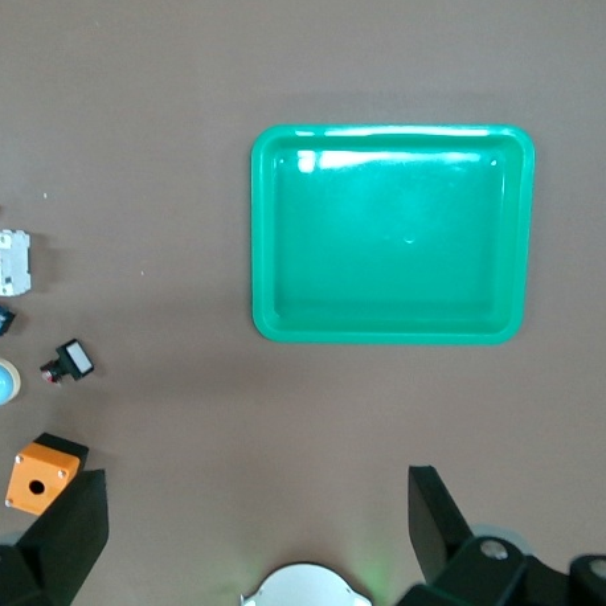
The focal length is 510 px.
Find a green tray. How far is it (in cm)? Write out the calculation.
Position in the image: (392, 228)
Edge pixels: (252, 234), (528, 234)
Apparent size = 528 - 252 = 276 px
Physical size: about 33.2 cm
Depth = focal length * physical size / apparent size = 510 * 33.2 / 276 = 61.3 cm
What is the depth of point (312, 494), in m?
0.710
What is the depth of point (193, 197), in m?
0.647
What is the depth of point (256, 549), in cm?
73.0
